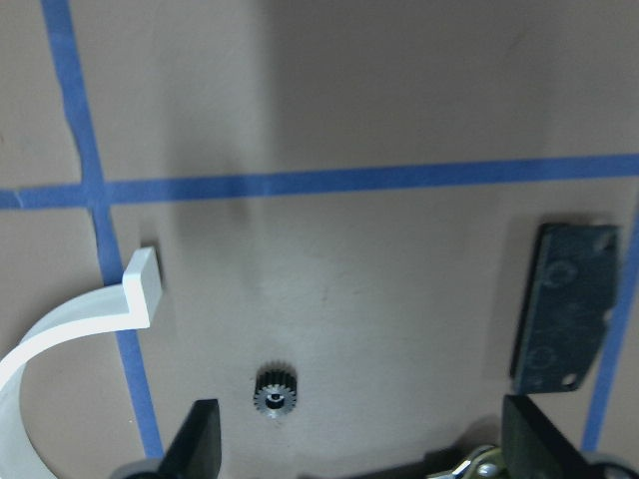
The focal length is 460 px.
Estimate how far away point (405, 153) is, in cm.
19.5
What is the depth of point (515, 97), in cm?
18.8
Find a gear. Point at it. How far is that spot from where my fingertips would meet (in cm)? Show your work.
Where the fingertips would meet: at (358, 407), depth ≈ 16.0 cm
Gear: at (276, 386), depth ≈ 22.3 cm
Ahead = object depth − fingertip depth = 22.3 − 16.0 = 6.3 cm
Right of the fingertips ≈ -3.5 cm
Down from the fingertips ≈ 1.3 cm
Total distance = √(ahead² + right² + down²) = √(6.3² + (-3.5)² + 1.3²) = 7.3 cm
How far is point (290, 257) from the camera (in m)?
0.210
